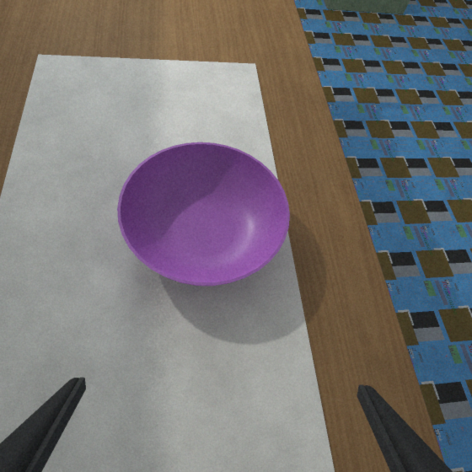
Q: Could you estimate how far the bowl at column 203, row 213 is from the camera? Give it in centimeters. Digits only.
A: 42.9
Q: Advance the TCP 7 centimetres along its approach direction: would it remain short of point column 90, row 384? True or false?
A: true
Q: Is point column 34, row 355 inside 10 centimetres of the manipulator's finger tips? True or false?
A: false
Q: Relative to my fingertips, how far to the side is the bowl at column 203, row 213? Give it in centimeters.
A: left by 3.1
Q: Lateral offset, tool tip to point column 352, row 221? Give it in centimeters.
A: right by 15.5
